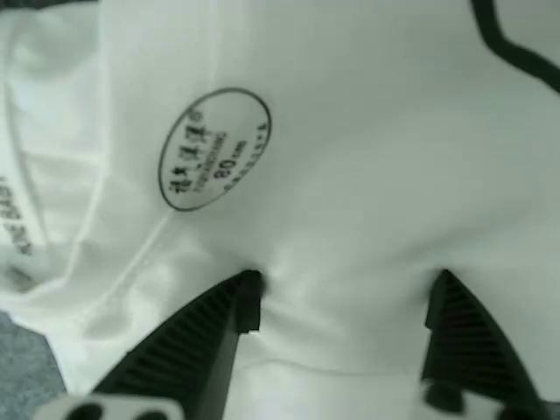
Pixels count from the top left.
Of point (388, 129) and point (3, 388), nearest the camera position is point (388, 129).
The camera sees point (439, 193) at a depth of ten centimetres.
The camera sees point (495, 238) at a depth of ten centimetres.
From the lens, point (399, 158) is about nine centimetres away.
In this image, the depth of point (377, 264) is roughly eleven centimetres.
Taking depth into account, point (388, 129) and point (3, 388) are fifteen centimetres apart.
The estimated distance from point (377, 264) to point (399, 158) is three centimetres.
Point (427, 245) sits ten centimetres from the camera.
